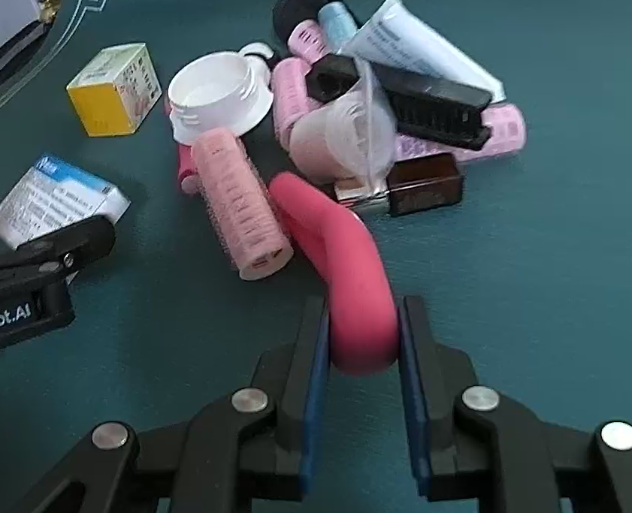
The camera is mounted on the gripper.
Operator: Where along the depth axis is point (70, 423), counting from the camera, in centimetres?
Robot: 17.1 cm.
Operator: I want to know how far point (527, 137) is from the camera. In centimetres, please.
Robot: 23.0 cm.
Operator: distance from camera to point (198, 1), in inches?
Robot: 16.7 in.
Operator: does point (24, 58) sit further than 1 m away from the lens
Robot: No.
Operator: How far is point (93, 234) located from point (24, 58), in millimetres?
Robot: 452 mm.
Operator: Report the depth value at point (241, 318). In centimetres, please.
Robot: 19.2 cm.
